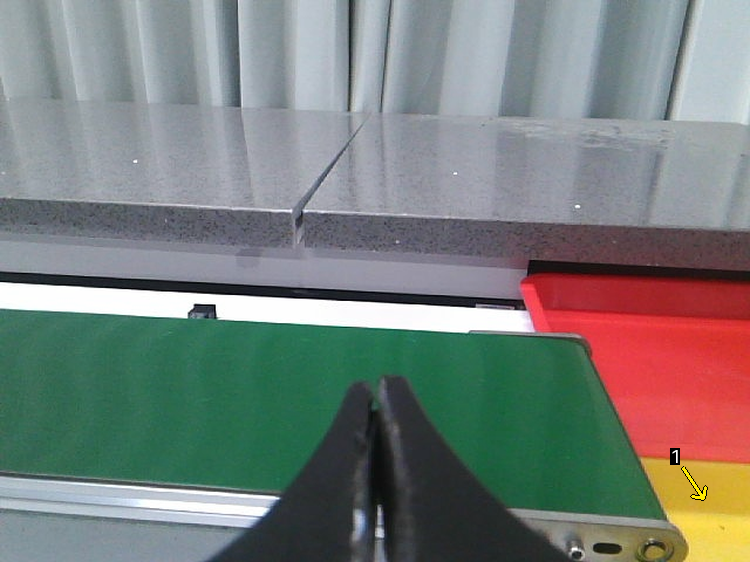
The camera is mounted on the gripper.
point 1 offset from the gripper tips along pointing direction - 17.1 centimeters
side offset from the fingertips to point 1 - Right 18.7 centimeters
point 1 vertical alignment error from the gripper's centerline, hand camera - Down 17.1 centimeters
